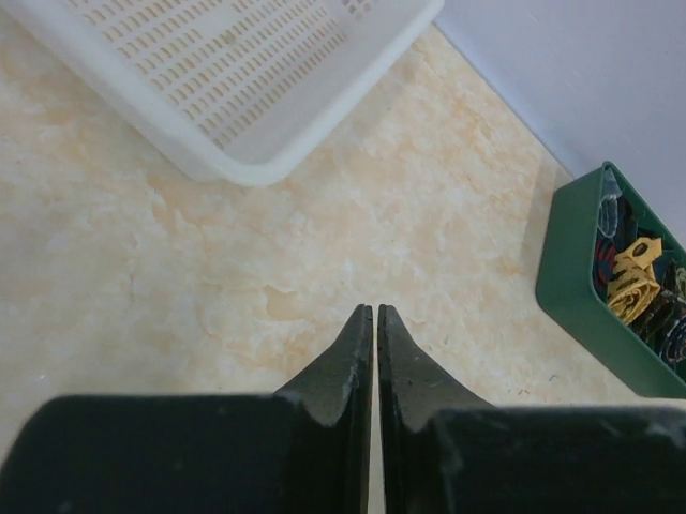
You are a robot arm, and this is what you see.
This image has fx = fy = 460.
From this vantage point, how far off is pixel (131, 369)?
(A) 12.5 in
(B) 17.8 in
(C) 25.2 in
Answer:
A
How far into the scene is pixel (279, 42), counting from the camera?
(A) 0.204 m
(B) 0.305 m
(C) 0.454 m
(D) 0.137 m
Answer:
C
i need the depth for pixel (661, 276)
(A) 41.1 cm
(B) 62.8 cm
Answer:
B
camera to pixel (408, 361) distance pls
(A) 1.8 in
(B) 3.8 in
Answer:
B
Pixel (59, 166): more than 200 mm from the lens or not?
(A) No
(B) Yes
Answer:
B
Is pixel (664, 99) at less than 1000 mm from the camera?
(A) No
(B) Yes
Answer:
B
